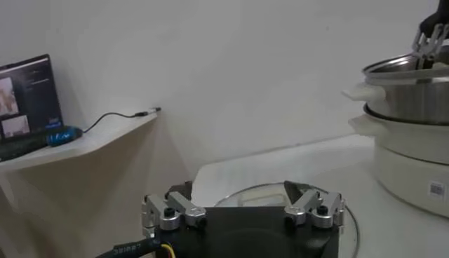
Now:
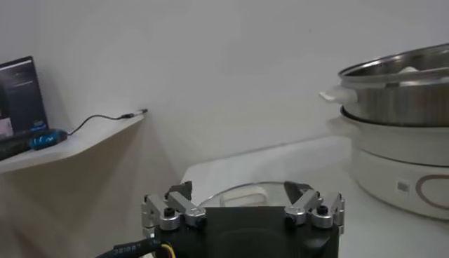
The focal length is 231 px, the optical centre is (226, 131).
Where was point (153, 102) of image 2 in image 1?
[167, 101]
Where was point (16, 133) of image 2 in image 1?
[32, 130]
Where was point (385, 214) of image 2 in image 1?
[414, 218]
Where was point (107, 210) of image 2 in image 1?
[119, 208]
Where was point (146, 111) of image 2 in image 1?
[160, 109]
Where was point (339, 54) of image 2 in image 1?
[358, 52]
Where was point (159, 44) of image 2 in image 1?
[173, 42]
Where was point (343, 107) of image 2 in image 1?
[367, 106]
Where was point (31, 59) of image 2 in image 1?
[47, 58]
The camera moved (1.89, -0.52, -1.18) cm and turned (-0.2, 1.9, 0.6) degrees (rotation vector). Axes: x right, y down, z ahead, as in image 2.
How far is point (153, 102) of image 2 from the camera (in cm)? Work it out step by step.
Same point in image 1: (167, 101)
Lens distortion: small
With the camera's turn undone = (167, 101) rotated by (0.2, -1.9, -0.6) degrees = (158, 101)
Disparity in x = 158 - 153 = 5 px, too small to triangulate
Depth by eye ~ 74.4 cm
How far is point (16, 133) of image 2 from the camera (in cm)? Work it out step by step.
Same point in image 1: (32, 130)
Lens distortion: small
With the camera's turn undone = (32, 130) rotated by (0.2, -1.9, -0.6) degrees = (19, 131)
Disparity in x = 19 - 16 = 3 px, too small to triangulate
Depth by eye ~ 72.7 cm
